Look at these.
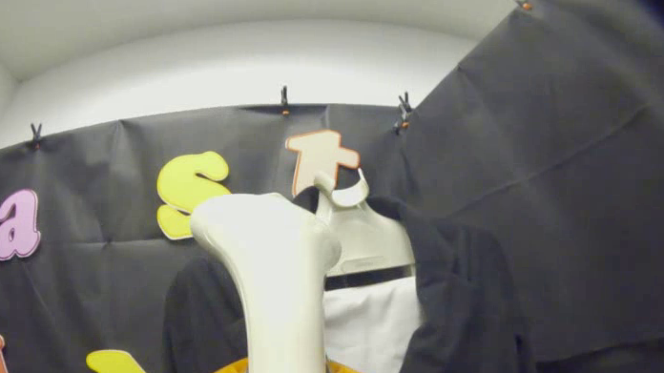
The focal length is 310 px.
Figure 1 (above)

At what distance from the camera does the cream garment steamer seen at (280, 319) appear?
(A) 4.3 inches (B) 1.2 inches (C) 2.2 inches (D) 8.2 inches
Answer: A
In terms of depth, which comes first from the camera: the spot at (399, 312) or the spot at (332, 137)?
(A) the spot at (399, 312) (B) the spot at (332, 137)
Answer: A
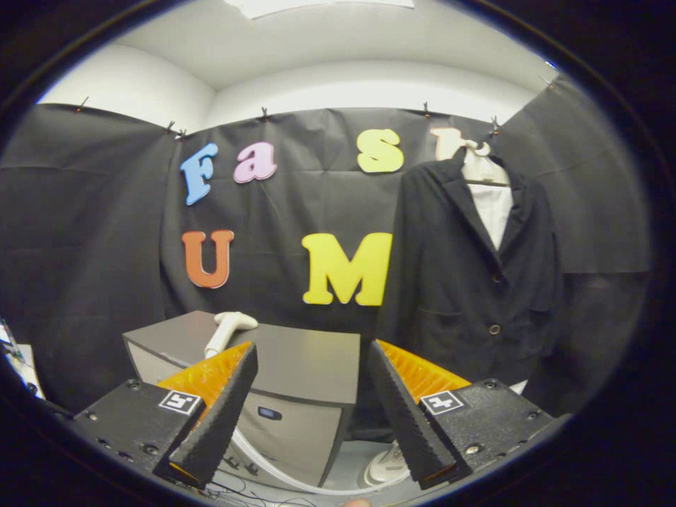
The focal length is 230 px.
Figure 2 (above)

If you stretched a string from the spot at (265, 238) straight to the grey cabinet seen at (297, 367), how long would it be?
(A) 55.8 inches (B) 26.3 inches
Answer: B
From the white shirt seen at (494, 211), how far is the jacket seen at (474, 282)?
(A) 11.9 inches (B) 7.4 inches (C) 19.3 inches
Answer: B
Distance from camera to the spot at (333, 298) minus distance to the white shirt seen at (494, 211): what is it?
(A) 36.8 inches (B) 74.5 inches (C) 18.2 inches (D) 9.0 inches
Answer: C
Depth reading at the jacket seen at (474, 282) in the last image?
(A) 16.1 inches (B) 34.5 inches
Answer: A
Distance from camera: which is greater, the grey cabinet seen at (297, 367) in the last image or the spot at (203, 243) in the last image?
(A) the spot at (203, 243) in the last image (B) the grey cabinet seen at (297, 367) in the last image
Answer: A
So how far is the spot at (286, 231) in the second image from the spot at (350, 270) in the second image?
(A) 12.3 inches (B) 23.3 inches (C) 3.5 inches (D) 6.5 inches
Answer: A
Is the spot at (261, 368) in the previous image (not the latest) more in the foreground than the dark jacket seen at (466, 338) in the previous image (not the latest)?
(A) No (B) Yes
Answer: B
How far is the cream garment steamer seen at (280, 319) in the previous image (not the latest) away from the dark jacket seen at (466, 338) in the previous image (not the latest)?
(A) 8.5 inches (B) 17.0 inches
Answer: A
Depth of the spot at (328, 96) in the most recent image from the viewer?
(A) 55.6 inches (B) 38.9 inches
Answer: B
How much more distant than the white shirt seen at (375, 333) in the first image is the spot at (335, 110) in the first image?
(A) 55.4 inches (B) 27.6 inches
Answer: B
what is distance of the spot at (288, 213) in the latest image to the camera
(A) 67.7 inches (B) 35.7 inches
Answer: B
